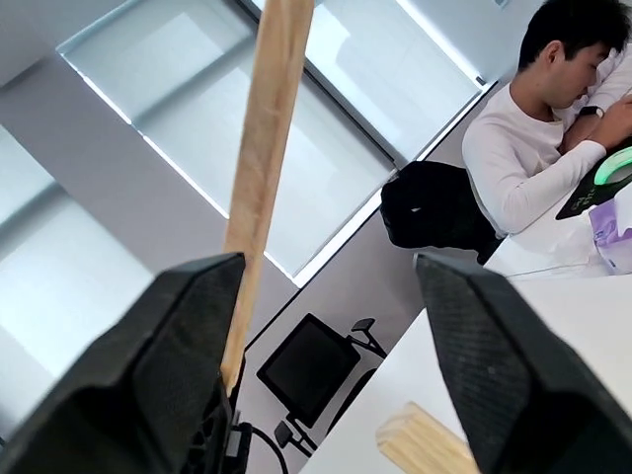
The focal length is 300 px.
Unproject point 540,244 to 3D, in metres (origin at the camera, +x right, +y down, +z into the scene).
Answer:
(0.506, -0.015, 0.693)

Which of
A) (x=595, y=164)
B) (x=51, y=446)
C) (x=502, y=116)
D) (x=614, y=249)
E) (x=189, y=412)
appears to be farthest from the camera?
(x=502, y=116)

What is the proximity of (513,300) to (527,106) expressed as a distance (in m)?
1.102

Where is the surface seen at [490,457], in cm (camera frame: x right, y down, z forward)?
(3.7, 4.5, 6.5)

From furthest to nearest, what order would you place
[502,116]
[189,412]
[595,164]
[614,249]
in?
[502,116]
[595,164]
[614,249]
[189,412]

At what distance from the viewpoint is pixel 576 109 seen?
0.927 m

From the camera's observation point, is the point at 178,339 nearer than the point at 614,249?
Yes

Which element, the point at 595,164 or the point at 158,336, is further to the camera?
the point at 595,164

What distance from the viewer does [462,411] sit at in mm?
74

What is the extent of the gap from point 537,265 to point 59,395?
2.564ft

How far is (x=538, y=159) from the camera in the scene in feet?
2.925

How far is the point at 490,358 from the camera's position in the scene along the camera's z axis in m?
0.062

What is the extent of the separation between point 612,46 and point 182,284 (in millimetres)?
1199

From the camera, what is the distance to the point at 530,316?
0.060 m

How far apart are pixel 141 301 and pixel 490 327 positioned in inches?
2.83

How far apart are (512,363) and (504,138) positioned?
3.400 feet

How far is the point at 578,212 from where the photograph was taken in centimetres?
66.8

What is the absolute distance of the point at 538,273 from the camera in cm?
62.1

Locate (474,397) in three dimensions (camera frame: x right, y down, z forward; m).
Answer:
(0.035, 0.034, 0.069)

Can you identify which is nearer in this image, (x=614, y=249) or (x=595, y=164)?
(x=614, y=249)

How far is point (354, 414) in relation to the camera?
29.30 inches

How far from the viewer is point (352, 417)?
2.427ft
